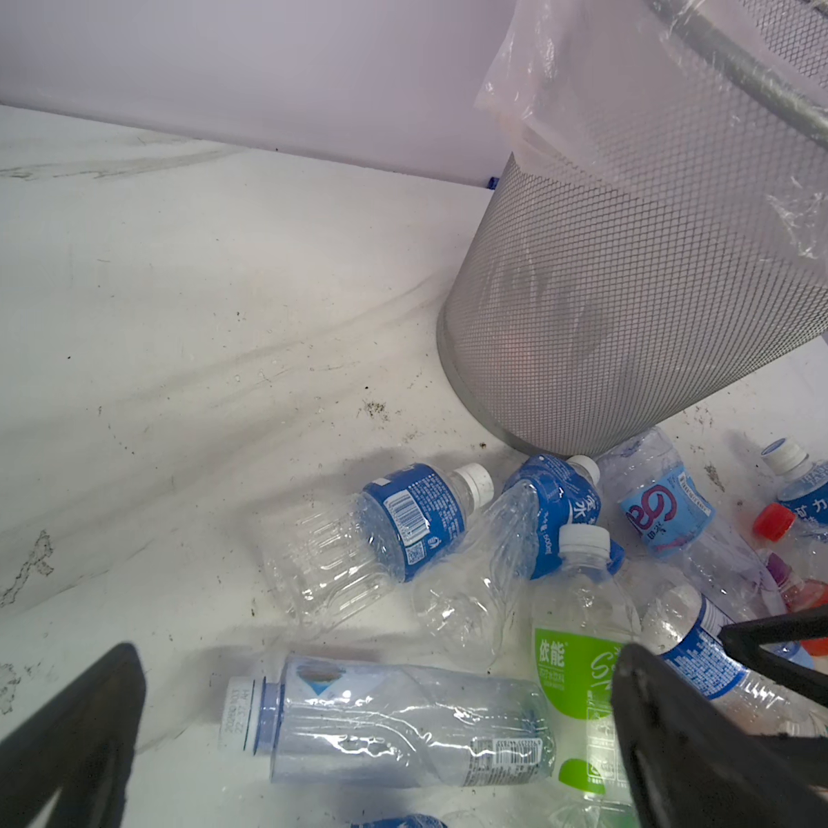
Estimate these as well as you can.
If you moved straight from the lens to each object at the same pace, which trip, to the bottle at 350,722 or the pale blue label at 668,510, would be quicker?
the bottle
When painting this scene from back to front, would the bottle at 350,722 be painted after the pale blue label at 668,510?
yes
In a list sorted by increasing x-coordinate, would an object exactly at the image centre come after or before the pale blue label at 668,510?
before
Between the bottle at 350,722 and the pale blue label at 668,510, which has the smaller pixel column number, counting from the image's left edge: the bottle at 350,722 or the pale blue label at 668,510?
the bottle
